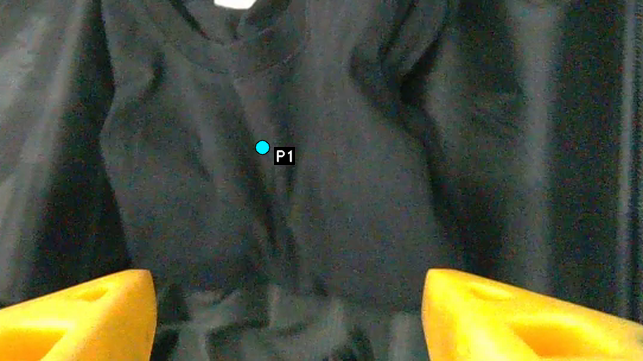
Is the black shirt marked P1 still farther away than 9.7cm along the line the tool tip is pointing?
Yep.
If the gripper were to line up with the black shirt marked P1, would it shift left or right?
left
